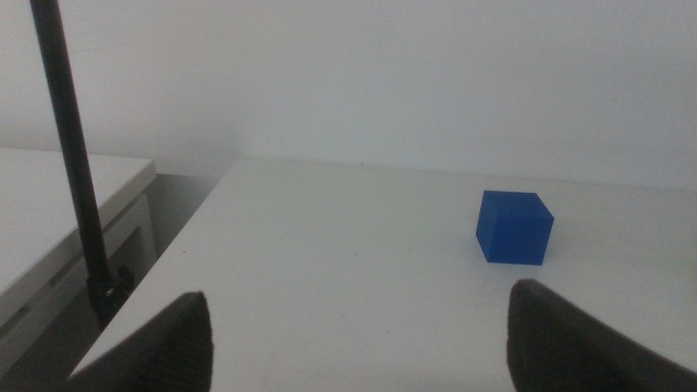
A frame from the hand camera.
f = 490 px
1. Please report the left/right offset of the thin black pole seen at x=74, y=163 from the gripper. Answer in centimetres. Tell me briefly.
Should be 24.6cm left.
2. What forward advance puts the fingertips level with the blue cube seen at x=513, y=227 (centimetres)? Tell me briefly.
Roughly 30.4cm ahead of the tips.
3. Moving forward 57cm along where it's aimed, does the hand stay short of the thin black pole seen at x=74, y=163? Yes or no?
no
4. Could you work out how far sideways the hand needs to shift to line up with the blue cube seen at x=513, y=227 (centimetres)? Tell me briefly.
Around 14.5cm right.
